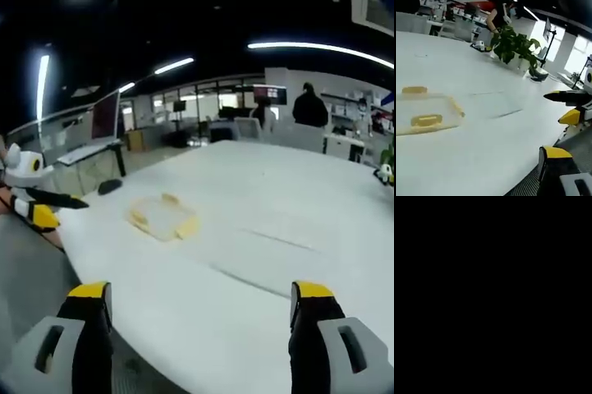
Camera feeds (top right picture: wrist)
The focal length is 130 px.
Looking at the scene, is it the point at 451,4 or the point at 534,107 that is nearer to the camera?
the point at 534,107

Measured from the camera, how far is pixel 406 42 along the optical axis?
60.9 centimetres

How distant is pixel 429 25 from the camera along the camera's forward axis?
249.8cm

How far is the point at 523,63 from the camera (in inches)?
35.14

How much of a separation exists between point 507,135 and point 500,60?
80.6 centimetres

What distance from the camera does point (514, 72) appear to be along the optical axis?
0.897 meters

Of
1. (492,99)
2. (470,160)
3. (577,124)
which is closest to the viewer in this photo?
(470,160)

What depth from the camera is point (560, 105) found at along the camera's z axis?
697 millimetres

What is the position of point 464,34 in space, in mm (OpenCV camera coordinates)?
(-561, -1245, 2370)

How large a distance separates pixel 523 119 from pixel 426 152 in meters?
0.296

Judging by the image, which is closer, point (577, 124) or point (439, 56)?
point (577, 124)

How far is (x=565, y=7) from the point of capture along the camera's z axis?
348.4 cm

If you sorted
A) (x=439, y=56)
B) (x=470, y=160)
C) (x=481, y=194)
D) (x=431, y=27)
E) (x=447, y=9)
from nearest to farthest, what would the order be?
(x=481, y=194) < (x=470, y=160) < (x=439, y=56) < (x=431, y=27) < (x=447, y=9)

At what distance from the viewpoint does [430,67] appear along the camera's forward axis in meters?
0.450

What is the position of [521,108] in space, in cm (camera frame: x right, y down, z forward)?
(9.8, 3.7, 46.7)

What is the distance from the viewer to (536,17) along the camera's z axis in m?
5.197

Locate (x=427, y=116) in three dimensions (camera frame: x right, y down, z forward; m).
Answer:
(-0.113, 0.033, 0.209)

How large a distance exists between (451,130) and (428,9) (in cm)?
567.2

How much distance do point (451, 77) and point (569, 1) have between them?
15.549 feet

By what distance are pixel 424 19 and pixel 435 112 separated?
4.620 ft

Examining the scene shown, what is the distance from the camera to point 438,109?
28.2 cm

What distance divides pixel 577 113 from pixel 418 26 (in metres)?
1.577

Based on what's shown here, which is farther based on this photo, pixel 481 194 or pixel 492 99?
pixel 492 99
